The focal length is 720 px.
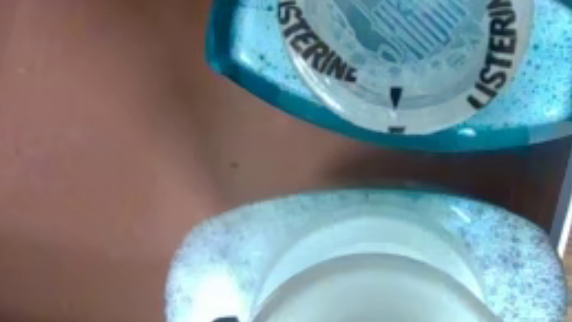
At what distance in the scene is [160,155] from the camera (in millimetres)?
273

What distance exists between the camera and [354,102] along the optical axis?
8.9 cm

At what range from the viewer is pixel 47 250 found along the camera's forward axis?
281mm

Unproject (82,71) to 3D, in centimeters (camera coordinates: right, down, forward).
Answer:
(-7.1, -3.3, 27.5)

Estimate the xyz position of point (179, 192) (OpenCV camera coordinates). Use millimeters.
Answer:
(-36, 11, 272)

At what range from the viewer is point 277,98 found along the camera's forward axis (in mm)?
130

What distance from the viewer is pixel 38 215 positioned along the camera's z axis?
11.04 inches

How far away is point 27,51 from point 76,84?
2.1 cm

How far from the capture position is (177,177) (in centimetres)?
27.2

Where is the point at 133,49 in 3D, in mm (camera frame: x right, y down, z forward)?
(-53, -41, 272)

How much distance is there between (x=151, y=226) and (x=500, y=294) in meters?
0.15

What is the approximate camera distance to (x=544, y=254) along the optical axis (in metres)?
0.15

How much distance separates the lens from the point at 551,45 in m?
0.12

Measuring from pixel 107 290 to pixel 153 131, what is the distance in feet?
0.19

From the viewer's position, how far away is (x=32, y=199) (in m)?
0.28

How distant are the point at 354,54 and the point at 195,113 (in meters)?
0.19

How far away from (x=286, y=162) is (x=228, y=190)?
23 millimetres
